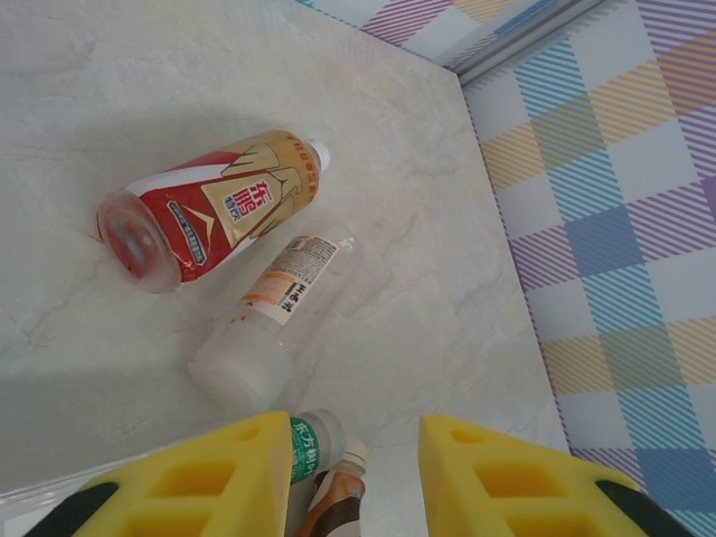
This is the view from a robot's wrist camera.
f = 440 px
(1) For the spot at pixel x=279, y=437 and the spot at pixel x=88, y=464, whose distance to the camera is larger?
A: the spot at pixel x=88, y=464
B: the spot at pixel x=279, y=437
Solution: A
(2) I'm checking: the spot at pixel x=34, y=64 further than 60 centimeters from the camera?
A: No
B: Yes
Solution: A
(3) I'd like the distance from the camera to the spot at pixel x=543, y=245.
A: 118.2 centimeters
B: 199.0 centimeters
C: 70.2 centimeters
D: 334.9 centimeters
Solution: C
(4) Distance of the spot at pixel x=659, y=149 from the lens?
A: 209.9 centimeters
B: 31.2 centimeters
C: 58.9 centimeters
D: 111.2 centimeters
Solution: C
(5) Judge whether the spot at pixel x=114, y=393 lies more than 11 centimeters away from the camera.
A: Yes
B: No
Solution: A
